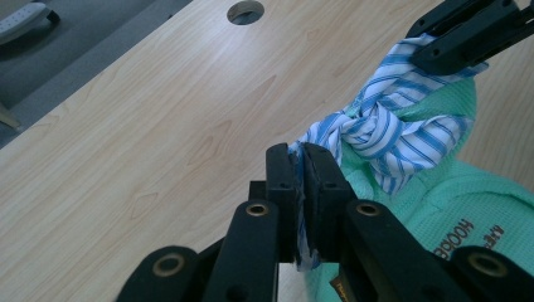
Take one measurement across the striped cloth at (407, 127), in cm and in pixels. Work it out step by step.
Physical size ≈ 4.5 cm
Edge pixels: (365, 84), (439, 160)
Size in pixels = √((439 - 365)² + (160 - 84)²) = 106 px
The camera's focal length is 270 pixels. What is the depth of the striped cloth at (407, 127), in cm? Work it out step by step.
Depth = focal length · physical size / size in pixels = 270 · 4.5 / 106 = 11.5 cm
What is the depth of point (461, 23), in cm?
10.5
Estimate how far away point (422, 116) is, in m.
0.136
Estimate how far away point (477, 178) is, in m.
0.205
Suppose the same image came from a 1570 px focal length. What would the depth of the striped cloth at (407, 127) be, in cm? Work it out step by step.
Depth = focal length · physical size / size in pixels = 1570 · 4.5 / 106 = 66.7 cm
